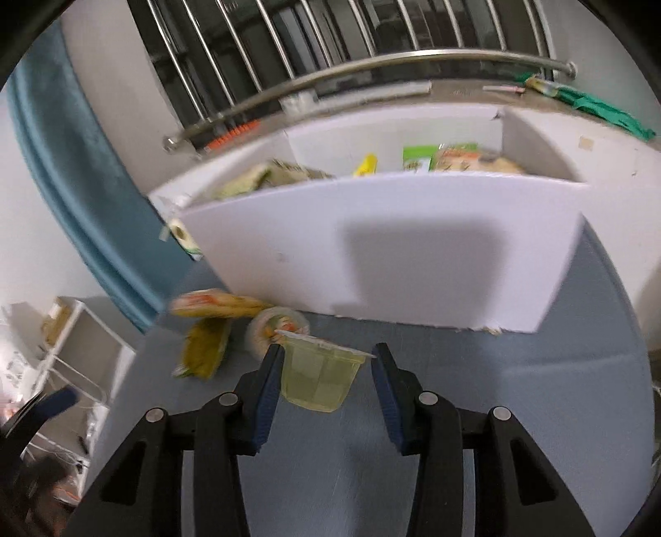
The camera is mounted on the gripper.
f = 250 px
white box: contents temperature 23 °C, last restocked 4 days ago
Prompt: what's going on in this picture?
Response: a black two-fingered gripper is over a grey table with a small translucent yellow-green cup between its fingers, some packets nearby and a big white box of packets behind.

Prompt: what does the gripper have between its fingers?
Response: a small translucent yellow-green cup

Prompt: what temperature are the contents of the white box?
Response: 23 °C

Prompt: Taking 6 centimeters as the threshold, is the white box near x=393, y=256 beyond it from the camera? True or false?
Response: true

